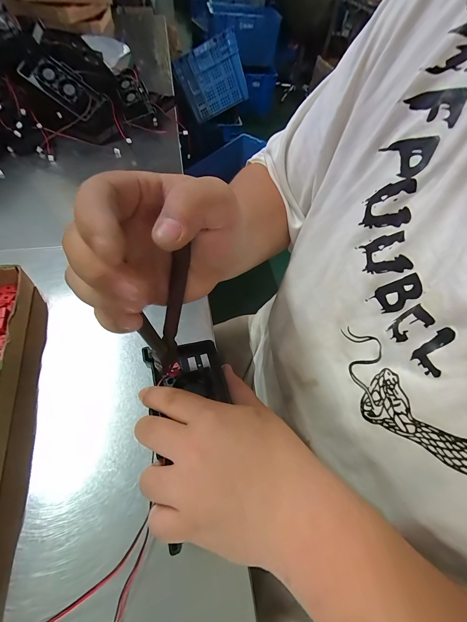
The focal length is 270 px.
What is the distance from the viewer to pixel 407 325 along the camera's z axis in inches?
7.16

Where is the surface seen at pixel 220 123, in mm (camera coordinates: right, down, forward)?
(-88, -1247, 1769)

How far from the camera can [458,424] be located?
0.495ft

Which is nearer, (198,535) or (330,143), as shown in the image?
(198,535)

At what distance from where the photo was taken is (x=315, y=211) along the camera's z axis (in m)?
0.269

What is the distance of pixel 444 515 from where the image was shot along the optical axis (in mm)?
165

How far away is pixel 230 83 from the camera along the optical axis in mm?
1572

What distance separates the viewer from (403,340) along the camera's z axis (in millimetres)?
189

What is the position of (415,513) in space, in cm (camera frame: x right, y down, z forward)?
(12.5, 13.9, 18.2)

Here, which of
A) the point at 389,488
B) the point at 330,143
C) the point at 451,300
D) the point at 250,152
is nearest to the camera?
the point at 451,300

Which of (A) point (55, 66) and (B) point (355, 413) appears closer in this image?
(B) point (355, 413)

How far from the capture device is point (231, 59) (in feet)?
4.868

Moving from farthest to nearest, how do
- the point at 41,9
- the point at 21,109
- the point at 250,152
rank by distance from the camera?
1. the point at 250,152
2. the point at 41,9
3. the point at 21,109

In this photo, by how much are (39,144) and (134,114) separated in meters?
0.202

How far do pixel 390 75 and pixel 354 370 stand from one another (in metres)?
0.221

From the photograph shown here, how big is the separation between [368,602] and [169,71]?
1.134 metres

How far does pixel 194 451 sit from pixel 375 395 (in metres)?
0.142

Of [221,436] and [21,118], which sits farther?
[21,118]

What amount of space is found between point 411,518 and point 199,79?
206.4 centimetres

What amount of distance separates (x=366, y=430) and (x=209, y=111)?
2.045m

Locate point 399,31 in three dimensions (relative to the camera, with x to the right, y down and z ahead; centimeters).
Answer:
(11.0, -18.4, 17.6)

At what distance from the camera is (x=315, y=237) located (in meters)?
0.252

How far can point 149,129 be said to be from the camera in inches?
23.43
